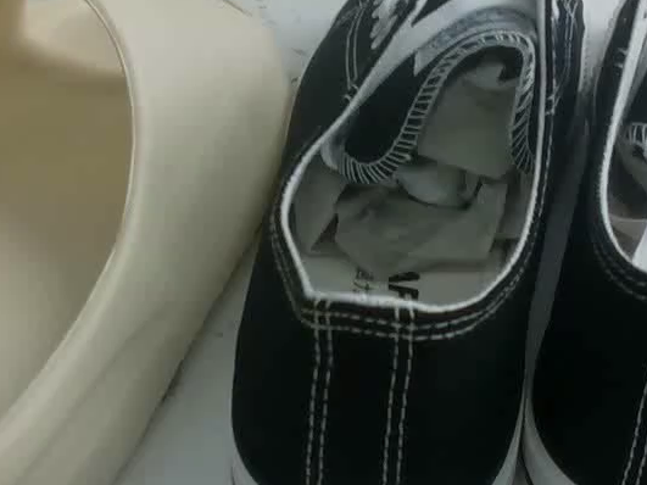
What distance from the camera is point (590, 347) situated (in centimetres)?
24.6

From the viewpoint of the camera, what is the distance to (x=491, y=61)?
32.4 cm

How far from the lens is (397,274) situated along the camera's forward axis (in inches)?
13.38

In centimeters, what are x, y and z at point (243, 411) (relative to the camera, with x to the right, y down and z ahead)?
(-1.9, 4.0, 26.1)

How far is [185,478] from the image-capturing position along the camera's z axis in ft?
1.041

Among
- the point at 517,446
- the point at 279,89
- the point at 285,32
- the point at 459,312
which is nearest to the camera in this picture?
the point at 459,312

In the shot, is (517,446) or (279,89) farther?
(279,89)

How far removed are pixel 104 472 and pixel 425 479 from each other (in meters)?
0.094

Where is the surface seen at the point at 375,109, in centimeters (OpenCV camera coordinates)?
(1.5, -3.7, 31.2)

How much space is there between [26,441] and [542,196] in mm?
135

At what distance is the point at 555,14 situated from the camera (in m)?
0.333

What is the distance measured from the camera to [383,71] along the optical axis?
1.025ft

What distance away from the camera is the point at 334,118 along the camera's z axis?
0.300m

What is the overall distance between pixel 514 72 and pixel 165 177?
109mm

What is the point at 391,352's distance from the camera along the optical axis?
231mm

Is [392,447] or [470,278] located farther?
[470,278]

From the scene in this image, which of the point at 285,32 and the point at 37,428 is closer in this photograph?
the point at 37,428

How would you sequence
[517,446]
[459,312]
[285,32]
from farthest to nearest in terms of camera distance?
[285,32] > [517,446] > [459,312]

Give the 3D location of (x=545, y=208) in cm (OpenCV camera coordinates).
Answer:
(5.8, -0.9, 29.0)

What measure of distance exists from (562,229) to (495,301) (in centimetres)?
6.5

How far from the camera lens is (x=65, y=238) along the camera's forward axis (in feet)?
1.149

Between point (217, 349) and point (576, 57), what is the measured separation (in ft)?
0.467

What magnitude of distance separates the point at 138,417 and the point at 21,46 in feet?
0.458
